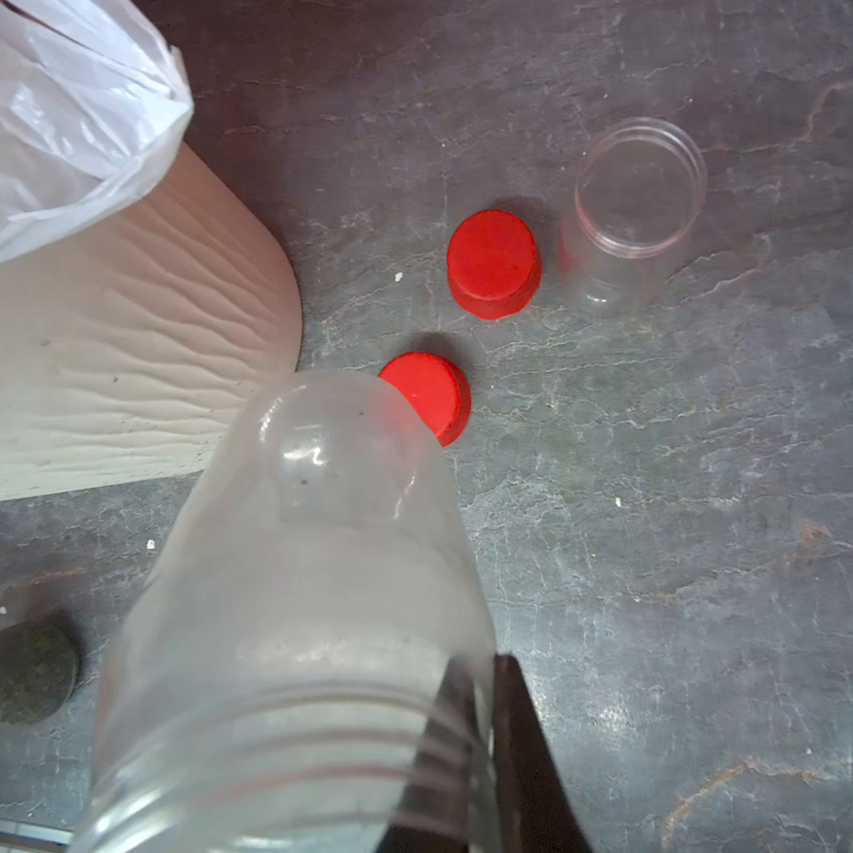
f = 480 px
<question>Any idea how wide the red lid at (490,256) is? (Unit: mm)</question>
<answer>About 66 millimeters</answer>
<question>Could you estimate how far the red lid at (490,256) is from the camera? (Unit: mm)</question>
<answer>About 343 millimeters</answer>
